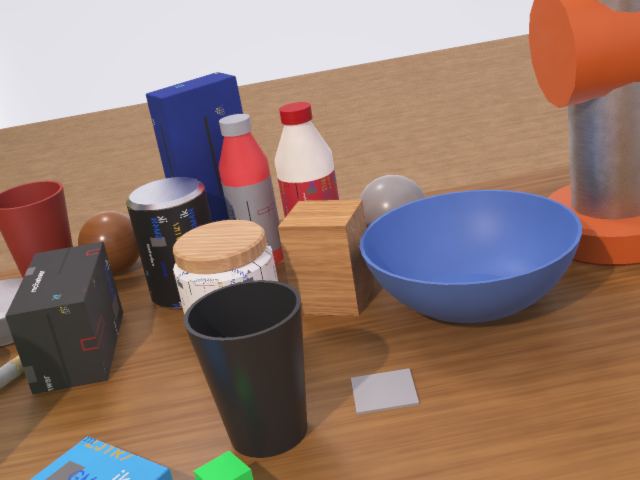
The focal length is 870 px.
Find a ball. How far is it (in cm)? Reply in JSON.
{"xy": [113, 238], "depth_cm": 88.9}
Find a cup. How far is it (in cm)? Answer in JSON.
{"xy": [34, 220], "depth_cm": 87.0}
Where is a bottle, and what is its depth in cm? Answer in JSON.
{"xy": [248, 180], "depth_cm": 84.6}
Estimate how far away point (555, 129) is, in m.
3.688
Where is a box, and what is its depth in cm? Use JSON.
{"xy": [66, 318], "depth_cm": 70.5}
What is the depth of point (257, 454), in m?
0.607
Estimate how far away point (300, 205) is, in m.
0.787
